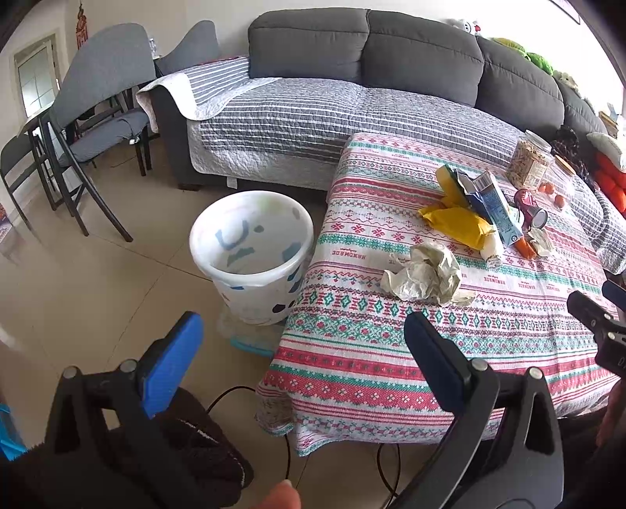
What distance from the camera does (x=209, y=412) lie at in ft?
1.359

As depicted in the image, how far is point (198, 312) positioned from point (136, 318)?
0.215m

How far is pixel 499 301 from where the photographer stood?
0.740 ft

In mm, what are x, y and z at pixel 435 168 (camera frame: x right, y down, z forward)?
(286, -170, 444)

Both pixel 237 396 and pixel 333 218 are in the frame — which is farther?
pixel 237 396

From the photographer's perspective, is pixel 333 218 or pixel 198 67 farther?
pixel 198 67

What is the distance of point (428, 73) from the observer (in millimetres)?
729

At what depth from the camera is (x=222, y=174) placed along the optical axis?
0.805 metres

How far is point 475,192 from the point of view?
26.6 centimetres

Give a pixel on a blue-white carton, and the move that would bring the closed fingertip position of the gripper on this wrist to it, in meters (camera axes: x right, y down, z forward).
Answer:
(495, 206), offset (0.289, -0.096, 0.142)

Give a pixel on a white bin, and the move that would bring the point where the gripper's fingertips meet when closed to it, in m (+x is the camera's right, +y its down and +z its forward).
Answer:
(254,255), offset (-0.100, -0.018, 0.369)

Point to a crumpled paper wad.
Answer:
(425,274)

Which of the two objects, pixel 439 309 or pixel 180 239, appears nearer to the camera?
pixel 439 309

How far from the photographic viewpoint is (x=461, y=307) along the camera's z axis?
0.227m

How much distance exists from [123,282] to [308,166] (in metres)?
0.728

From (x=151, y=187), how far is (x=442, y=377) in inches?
52.45

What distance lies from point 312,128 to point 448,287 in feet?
1.816

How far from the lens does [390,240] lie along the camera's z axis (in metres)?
0.305

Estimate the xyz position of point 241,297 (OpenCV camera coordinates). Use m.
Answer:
(-0.088, 0.073, 0.332)

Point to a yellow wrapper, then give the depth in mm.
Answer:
(458,225), 277 mm

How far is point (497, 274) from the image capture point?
0.255 meters
